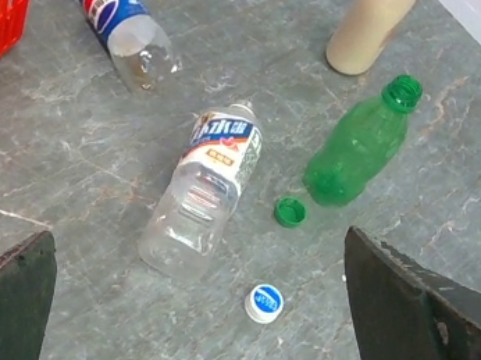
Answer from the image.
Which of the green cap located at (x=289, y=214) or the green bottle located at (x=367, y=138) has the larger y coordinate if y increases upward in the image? the green bottle
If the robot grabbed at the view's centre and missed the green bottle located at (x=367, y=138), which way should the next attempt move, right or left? right
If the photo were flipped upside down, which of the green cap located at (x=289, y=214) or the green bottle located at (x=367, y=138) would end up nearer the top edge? the green cap
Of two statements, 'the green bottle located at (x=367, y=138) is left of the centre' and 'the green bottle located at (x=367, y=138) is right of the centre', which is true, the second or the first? the second
